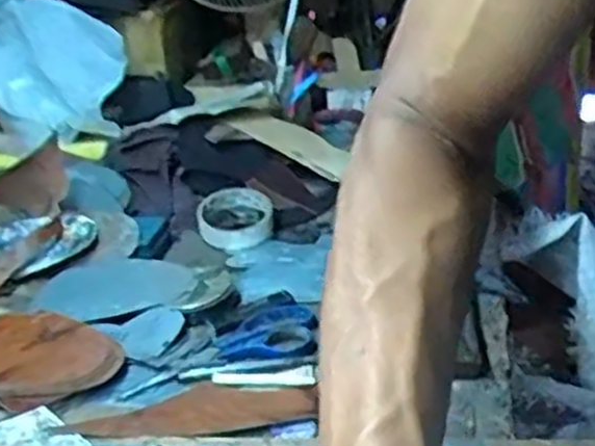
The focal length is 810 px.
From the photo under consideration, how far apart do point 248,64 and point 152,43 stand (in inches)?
6.03

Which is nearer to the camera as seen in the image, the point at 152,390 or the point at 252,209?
the point at 152,390

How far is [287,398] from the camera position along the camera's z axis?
0.61 m

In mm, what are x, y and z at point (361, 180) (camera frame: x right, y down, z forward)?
(31, -20, 389)

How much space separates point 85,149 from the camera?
1183 millimetres

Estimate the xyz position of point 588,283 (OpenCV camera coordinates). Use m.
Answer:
(0.369, 0.077, 1.032)

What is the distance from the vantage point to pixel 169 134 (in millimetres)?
1039

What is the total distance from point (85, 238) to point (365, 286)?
58.9 cm

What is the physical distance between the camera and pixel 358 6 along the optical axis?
1.50 metres

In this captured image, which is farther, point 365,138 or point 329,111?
point 329,111

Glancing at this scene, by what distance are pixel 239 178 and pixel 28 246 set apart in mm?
278

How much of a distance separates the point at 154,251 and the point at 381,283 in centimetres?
56.3

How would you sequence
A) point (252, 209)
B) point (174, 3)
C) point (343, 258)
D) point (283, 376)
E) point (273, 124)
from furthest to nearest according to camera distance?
point (174, 3)
point (273, 124)
point (252, 209)
point (283, 376)
point (343, 258)

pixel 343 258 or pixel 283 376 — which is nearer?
pixel 343 258

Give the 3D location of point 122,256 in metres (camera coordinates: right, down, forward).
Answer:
(-0.188, 0.036, 0.862)

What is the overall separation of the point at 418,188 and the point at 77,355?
15.95 inches

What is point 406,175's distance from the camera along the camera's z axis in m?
0.38

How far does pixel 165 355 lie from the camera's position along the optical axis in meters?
0.69

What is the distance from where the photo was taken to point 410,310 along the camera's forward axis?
34.6 cm

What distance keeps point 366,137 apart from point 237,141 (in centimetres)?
66.3

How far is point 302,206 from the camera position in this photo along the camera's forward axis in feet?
3.12

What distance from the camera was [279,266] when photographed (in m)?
0.83

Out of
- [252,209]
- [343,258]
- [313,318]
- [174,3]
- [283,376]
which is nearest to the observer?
[343,258]
